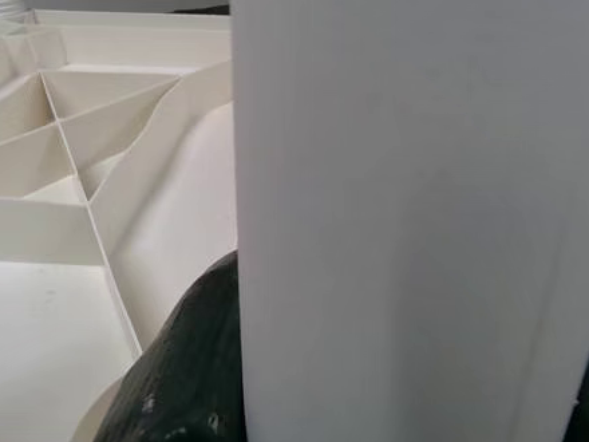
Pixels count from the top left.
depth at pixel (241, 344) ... 6.0 centimeters.
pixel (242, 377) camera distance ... 6.0 centimeters.
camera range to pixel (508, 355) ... 5.3 centimeters.
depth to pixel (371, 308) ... 5.2 centimeters.
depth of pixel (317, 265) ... 5.2 centimeters.
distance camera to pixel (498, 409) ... 5.4 centimeters.
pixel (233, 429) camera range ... 5.7 centimeters.
